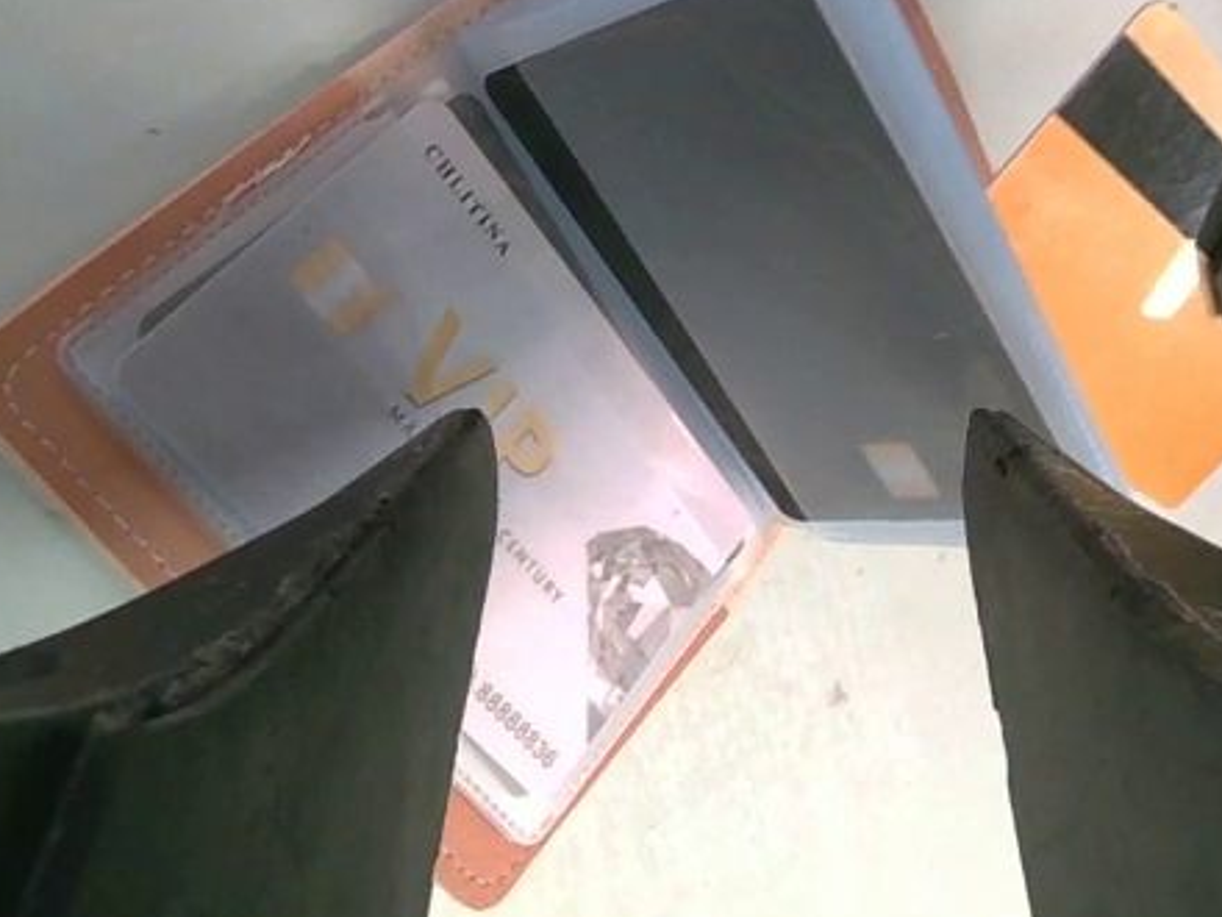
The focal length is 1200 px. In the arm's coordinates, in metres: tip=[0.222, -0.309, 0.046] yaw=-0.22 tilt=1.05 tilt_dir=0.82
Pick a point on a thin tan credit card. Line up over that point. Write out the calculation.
Thin tan credit card: at (1153, 140)
Going straight down, the gripper lands at: (572, 412)
Error right in the image ≈ 0.049 m
Error up in the image ≈ 0.039 m
Image right, in the arm's axes = (cos(yaw), sin(yaw)) = (cos(-0.22), sin(-0.22)) = (0.976, -0.218)
Image up, in the arm's axes = (-sin(yaw), cos(yaw)) = (0.218, 0.976)
Move = error right × image right + error up × image up = 0.049 × (0.976, -0.218) + 0.039 × (0.218, 0.976) = (0.056, 0.027) m
Goal = tip + move = (0.222, -0.309) + (0.056, 0.027) = (0.278, -0.282) m
Length of the move = √(0.056² + 0.027²) = 0.062 m
Lined up to begin with (within 0.02 m)? 0.062 ≥ 0.02, so no
